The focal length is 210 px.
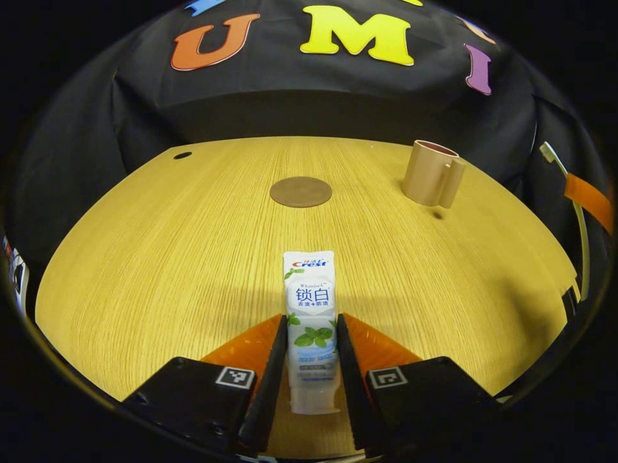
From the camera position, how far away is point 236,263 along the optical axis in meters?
0.193

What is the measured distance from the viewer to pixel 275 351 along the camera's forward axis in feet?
0.309

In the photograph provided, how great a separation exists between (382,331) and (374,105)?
627 millimetres

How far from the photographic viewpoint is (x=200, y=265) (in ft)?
0.617

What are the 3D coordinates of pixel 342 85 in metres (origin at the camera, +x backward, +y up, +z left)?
(-0.434, 0.465, -0.090)

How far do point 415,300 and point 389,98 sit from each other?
0.610 meters

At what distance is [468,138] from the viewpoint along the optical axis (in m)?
0.505

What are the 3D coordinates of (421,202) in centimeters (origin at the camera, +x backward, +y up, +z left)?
(-28.2, 5.3, -17.4)

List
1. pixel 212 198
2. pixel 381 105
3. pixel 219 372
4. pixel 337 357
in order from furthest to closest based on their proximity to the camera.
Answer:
1. pixel 381 105
2. pixel 212 198
3. pixel 337 357
4. pixel 219 372

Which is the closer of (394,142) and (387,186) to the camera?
(387,186)

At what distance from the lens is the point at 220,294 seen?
0.166m

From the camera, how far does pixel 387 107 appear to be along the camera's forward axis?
47.7 centimetres

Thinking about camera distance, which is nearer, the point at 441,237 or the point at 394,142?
the point at 441,237

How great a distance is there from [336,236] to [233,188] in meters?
0.193

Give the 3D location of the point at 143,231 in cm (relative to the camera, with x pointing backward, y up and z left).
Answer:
(-22.1, 0.1, 23.4)

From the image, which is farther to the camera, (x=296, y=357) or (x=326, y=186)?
(x=326, y=186)

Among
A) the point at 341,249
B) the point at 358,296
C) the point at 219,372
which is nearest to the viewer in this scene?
the point at 219,372

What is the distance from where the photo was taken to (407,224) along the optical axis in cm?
24.8

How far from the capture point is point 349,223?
246 mm

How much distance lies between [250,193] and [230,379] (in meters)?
0.277

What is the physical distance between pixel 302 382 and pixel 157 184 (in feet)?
1.460

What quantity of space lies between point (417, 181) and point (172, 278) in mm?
344

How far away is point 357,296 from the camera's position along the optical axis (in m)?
0.168
